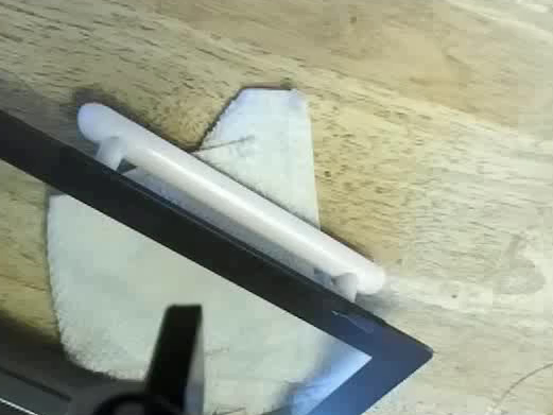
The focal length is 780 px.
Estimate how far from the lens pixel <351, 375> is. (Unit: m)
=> 0.474 meters.
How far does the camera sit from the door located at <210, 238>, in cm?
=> 41.1 centimeters.
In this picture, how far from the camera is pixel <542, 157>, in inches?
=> 18.3 inches.
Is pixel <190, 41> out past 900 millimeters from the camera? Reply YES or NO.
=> NO.
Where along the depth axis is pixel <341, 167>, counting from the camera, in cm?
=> 46.3 centimeters.
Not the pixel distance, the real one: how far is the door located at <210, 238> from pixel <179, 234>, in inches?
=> 0.7 inches.
